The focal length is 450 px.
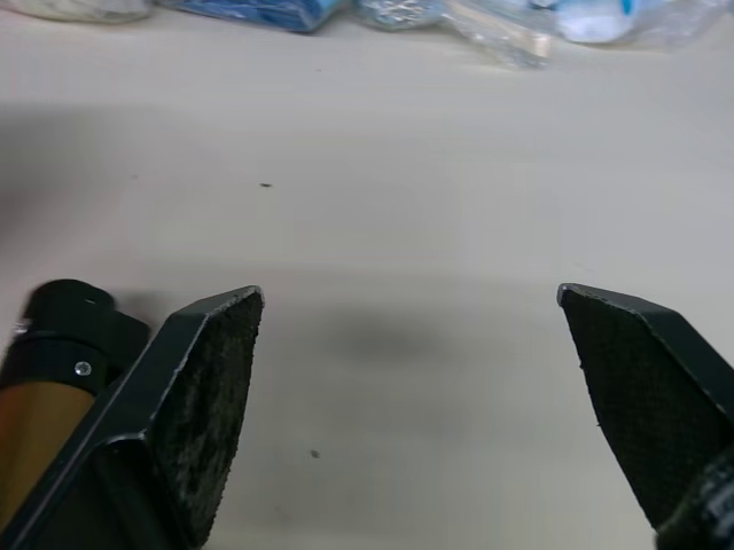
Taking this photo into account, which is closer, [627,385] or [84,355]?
[627,385]

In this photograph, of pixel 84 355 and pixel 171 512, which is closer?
pixel 171 512

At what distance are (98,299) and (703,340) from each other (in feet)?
0.61

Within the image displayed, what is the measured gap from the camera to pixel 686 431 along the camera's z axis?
0.209 ft

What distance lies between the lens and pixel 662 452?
0.07 m

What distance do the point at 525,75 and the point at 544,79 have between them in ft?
0.05

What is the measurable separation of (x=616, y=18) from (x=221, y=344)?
44.7 cm

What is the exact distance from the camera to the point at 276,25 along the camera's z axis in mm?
398

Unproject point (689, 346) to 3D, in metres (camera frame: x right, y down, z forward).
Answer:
(0.049, 0.012, 0.067)

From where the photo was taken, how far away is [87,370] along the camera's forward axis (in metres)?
0.15

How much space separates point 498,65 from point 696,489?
388mm

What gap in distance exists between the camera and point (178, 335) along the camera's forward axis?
0.226 ft

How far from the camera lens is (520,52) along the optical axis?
0.37 meters

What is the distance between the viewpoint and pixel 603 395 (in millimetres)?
84

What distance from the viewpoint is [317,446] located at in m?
0.13

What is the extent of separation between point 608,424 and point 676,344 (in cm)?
2.3

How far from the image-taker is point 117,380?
0.06 m

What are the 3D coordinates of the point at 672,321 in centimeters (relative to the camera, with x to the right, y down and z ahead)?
(5.0, 0.8, 7.2)

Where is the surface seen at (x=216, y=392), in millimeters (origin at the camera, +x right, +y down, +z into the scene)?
(-25, 20, 73)
